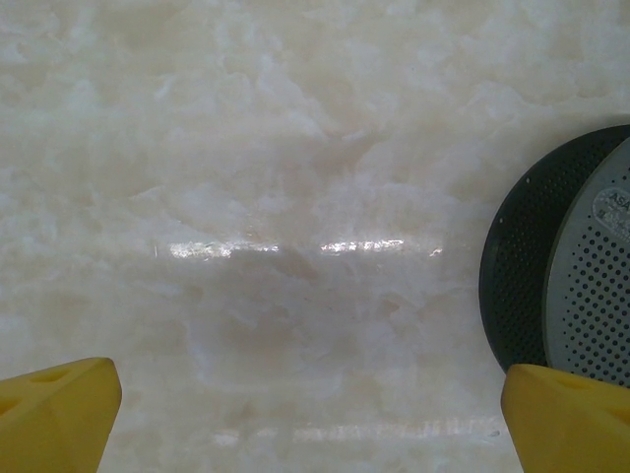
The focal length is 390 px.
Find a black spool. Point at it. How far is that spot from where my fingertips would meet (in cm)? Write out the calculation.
Where the fingertips would meet: at (311, 381), depth ≈ 9.4 cm
Black spool: at (512, 286), depth ≈ 24.4 cm
Ahead = object depth - fingertip depth = 24.4 - 9.4 = 15.0 cm
Right of the fingertips ≈ 12.9 cm
Down from the fingertips ≈ -0.5 cm
Total distance = √(ahead² + right² + down²) = √(15.0² + 12.9² + (-0.5)²) = 19.8 cm
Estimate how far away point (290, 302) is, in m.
0.241
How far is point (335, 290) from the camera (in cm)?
24.2
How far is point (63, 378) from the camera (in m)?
0.079
